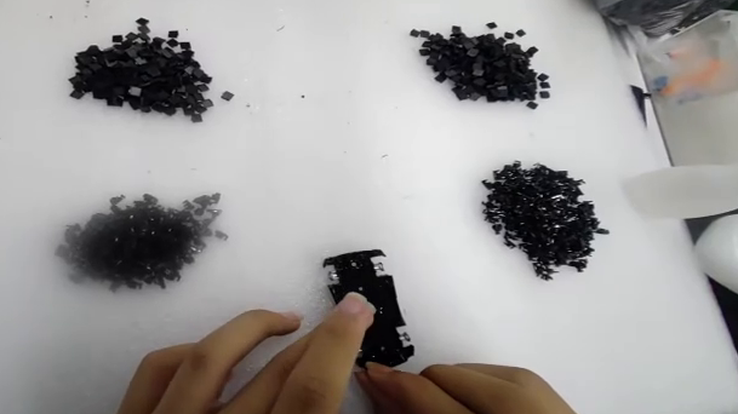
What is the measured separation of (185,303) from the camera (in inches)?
6.41

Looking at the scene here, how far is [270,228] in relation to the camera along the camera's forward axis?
0.185m

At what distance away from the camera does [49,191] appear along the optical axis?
149 mm

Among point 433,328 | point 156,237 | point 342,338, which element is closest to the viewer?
point 342,338

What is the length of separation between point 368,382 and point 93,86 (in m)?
0.231

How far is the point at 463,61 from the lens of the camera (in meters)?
0.241

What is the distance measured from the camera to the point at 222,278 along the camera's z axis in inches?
6.75

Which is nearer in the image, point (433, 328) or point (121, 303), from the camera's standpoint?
point (121, 303)

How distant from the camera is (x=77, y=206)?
15.2 cm

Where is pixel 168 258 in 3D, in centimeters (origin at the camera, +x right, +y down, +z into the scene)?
(-9.4, 3.3, 16.2)

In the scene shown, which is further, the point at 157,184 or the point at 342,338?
the point at 157,184

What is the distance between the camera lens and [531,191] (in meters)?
0.234

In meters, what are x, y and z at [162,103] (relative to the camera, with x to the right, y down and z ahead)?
(-0.107, -0.072, 0.175)

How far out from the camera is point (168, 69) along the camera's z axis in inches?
6.79

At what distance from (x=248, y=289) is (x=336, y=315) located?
0.175ft

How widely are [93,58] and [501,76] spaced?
9.11 inches

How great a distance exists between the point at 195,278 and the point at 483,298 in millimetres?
144

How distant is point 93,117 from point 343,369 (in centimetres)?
19.0

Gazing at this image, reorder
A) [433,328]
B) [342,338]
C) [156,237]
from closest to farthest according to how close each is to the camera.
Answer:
1. [342,338]
2. [156,237]
3. [433,328]

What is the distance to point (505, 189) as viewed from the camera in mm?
231

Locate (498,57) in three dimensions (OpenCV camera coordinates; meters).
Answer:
(0.072, -0.118, 0.246)

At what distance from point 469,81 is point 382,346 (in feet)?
0.659
